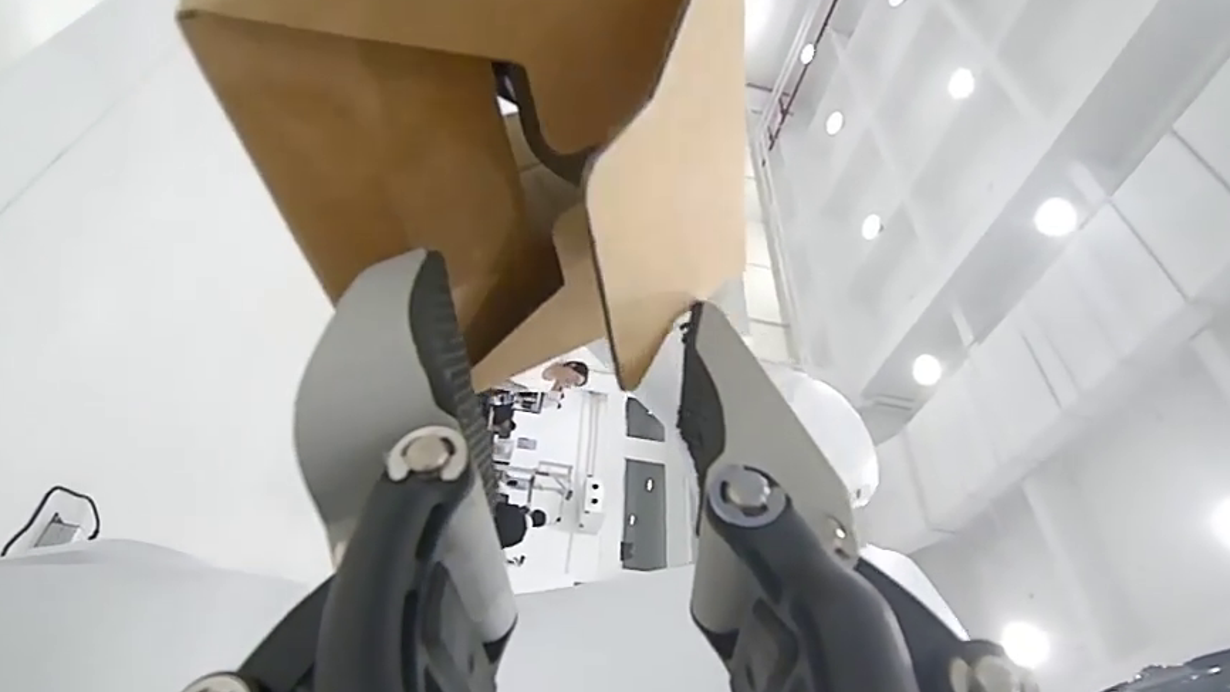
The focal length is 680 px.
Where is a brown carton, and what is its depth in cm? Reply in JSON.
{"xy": [357, 0], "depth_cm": 8.9}
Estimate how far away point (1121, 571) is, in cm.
445.5
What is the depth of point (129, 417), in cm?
177.4
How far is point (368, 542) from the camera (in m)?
0.078
